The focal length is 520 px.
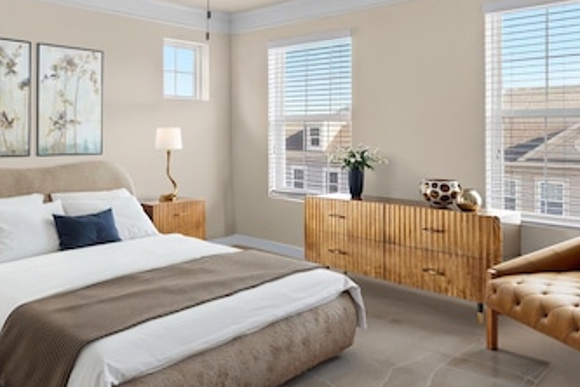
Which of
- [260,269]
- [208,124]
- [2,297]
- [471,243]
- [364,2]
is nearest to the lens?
[2,297]

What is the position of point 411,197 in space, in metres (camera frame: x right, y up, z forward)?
(1.06, -0.02, 5.00)

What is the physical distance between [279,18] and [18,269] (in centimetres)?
388

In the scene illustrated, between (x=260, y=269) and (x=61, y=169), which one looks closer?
(x=260, y=269)

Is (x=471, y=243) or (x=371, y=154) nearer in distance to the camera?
(x=471, y=243)

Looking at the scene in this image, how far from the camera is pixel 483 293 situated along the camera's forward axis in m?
4.25

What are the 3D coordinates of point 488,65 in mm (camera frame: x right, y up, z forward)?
(1575, 1062, 4509)

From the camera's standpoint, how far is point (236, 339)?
2.74 metres

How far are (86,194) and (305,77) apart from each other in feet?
8.73

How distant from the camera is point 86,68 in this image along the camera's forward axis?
4.60 m

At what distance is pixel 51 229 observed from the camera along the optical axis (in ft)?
11.8

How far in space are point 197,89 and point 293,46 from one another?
1206 mm

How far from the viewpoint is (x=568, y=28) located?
417 cm

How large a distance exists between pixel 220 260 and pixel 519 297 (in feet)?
5.90

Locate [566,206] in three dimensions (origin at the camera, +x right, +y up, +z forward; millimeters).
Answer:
(2002, -66, 4332)

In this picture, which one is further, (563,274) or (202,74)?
(202,74)

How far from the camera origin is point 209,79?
19.5 ft

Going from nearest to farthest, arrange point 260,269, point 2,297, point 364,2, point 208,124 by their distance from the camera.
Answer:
1. point 2,297
2. point 260,269
3. point 364,2
4. point 208,124

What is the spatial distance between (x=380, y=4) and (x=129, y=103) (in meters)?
2.60

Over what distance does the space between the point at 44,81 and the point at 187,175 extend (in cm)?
197

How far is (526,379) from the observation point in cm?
340

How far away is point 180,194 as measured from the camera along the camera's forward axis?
226 inches

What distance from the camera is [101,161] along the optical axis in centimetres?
477
